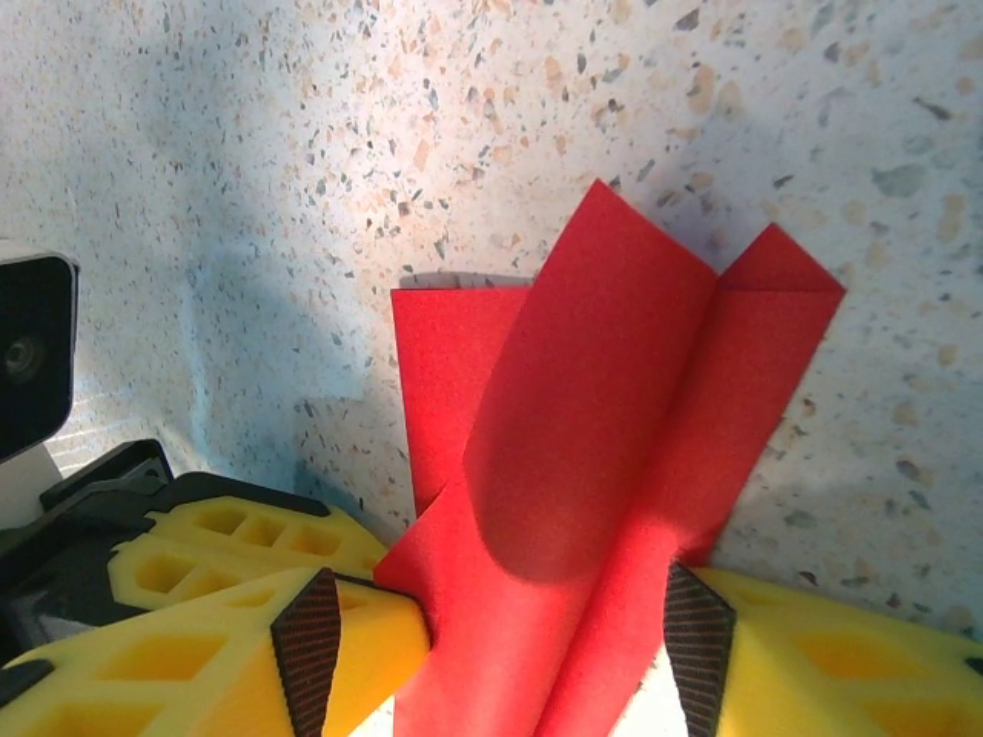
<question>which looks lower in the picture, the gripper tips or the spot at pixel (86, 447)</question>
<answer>the gripper tips</answer>
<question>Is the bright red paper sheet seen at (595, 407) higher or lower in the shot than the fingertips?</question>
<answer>higher</answer>
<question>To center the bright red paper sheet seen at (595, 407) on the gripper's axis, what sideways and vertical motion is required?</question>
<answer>right by 1.3 cm / up by 3.0 cm</answer>
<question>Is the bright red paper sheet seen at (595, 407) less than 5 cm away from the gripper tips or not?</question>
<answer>yep</answer>
